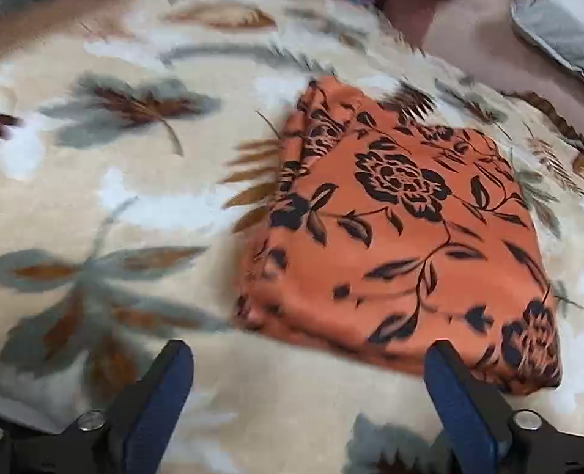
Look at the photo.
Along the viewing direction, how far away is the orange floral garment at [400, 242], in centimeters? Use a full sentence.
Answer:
Seen from the camera, the orange floral garment at [400, 242] lies at a depth of 22.0 centimeters.
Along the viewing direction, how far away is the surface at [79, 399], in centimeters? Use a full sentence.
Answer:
Seen from the camera, the surface at [79, 399] lies at a depth of 17.5 centimeters.
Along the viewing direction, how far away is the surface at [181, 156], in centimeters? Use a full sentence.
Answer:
Seen from the camera, the surface at [181, 156] lies at a depth of 27.8 centimeters.
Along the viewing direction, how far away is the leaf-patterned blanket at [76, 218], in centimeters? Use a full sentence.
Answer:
Seen from the camera, the leaf-patterned blanket at [76, 218] lies at a depth of 22.0 centimeters.
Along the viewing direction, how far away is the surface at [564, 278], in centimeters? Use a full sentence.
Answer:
Seen from the camera, the surface at [564, 278] lies at a depth of 35.4 centimeters.
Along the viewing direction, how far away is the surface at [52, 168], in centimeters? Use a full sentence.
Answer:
Seen from the camera, the surface at [52, 168] lies at a depth of 23.5 centimeters.
